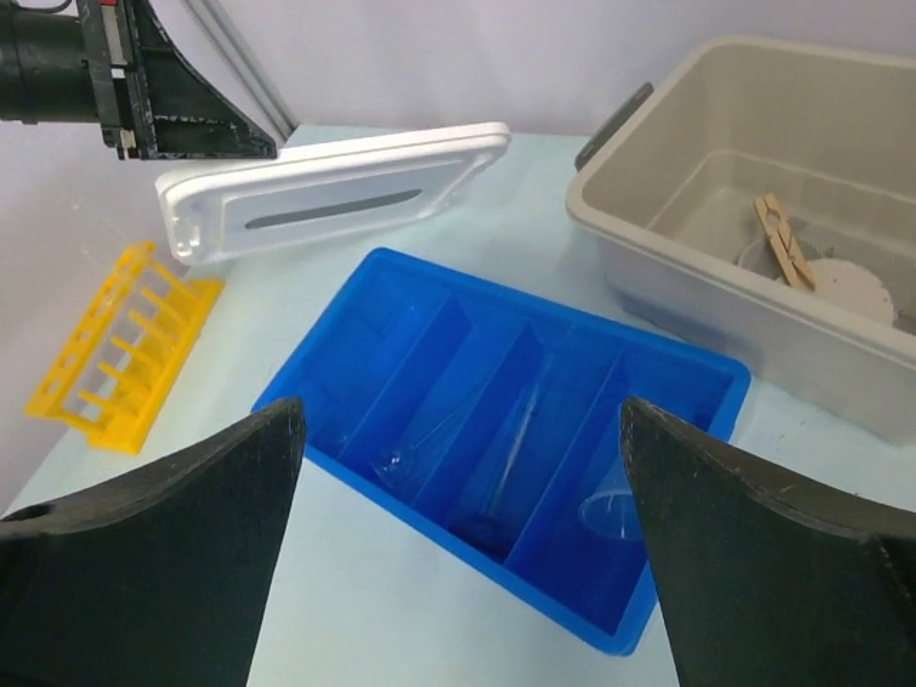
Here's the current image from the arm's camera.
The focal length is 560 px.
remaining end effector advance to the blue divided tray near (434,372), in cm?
22.8
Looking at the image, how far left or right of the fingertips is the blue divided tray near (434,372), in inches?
left 1.0
